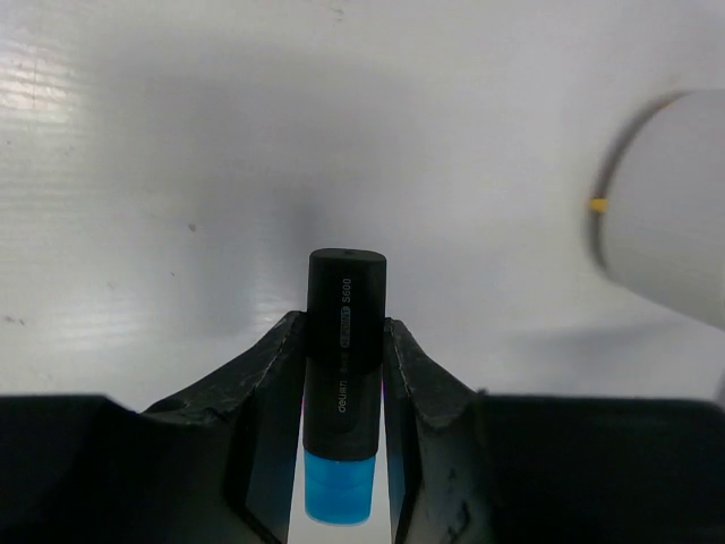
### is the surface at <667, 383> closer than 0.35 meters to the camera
No

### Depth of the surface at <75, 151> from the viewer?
About 0.165 meters

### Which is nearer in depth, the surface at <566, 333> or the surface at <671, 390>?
The surface at <566, 333>

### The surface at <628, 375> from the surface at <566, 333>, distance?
About 0.122 meters

